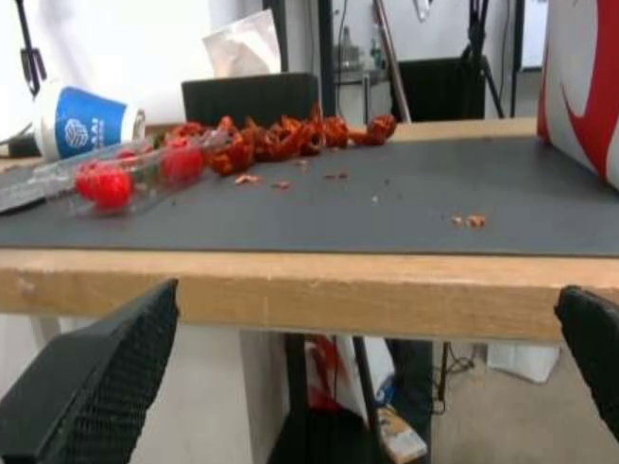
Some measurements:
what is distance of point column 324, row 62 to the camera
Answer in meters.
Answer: 1.505
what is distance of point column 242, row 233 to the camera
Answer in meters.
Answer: 0.298
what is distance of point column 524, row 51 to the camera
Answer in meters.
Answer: 2.281
